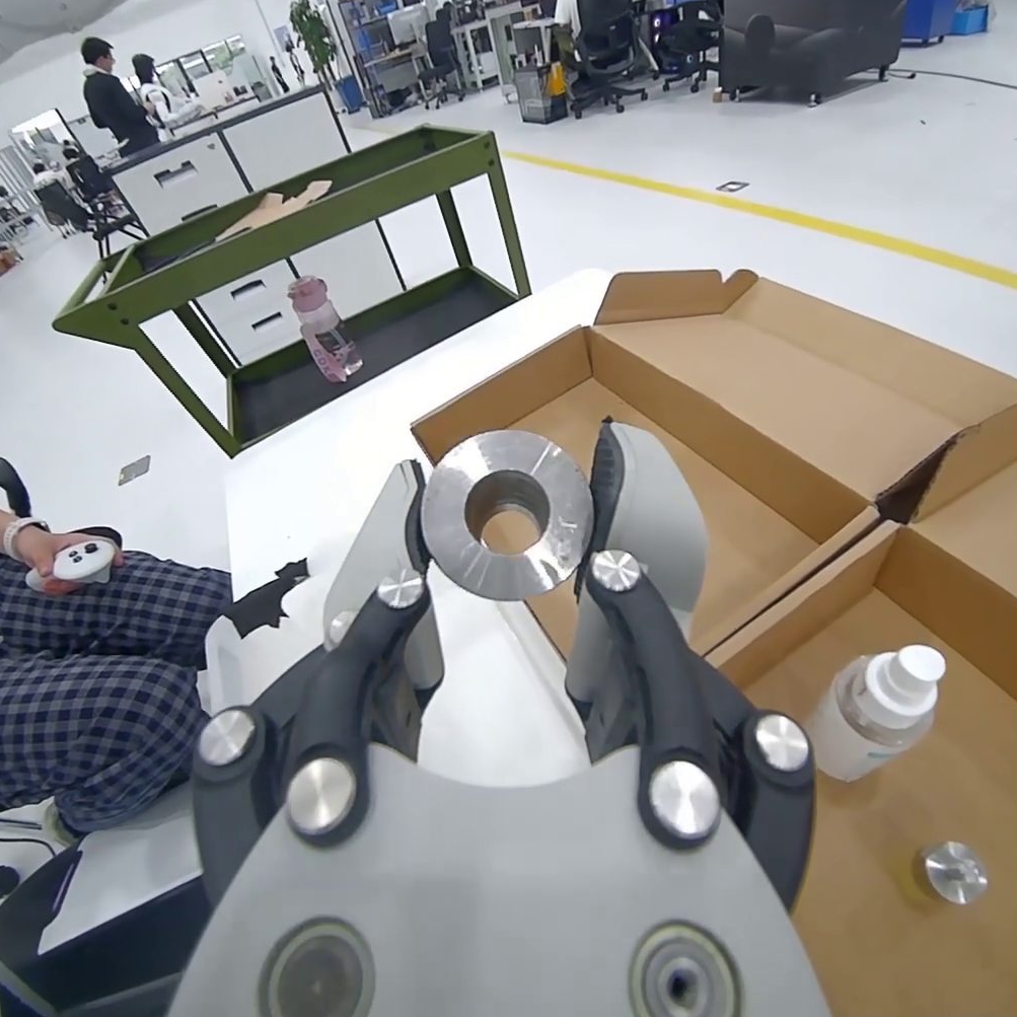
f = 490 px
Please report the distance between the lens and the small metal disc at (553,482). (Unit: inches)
4.4 in.
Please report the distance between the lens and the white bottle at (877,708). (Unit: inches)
7.3 in.
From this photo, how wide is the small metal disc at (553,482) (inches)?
1.5 in.
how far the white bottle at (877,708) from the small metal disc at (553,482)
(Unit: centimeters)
18.2 cm.
